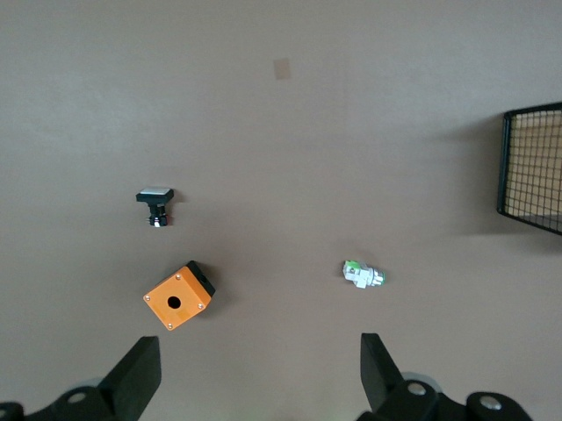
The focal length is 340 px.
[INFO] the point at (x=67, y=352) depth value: 0.64 meters
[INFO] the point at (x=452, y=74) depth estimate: 0.50 meters
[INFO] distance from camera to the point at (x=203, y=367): 0.63 meters
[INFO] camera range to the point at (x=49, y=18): 0.52 meters
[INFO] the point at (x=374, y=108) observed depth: 0.51 meters
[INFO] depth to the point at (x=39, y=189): 0.58 meters
